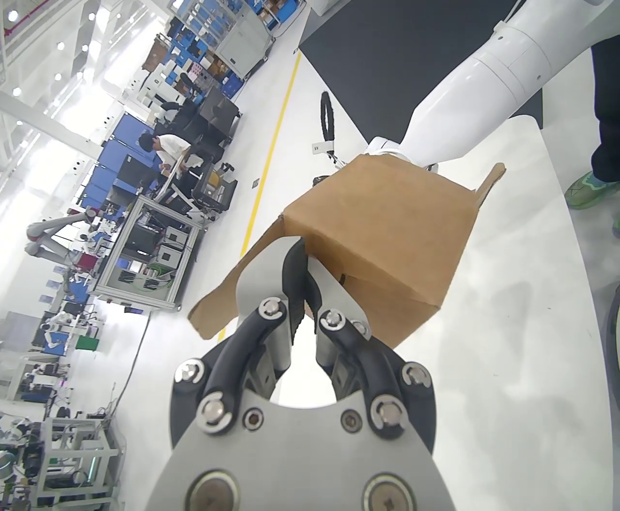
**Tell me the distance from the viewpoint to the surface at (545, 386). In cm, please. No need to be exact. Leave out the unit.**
29

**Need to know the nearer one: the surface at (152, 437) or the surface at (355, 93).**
surface at (355, 93)

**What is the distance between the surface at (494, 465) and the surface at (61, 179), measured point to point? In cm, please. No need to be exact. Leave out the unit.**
870

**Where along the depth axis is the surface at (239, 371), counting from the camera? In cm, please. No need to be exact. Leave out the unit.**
7

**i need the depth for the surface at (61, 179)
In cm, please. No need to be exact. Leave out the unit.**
556

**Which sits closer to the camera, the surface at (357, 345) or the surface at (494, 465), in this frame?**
surface at (357, 345)

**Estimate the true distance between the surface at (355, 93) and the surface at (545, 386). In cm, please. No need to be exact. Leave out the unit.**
114

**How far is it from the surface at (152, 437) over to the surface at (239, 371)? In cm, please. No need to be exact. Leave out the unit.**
316

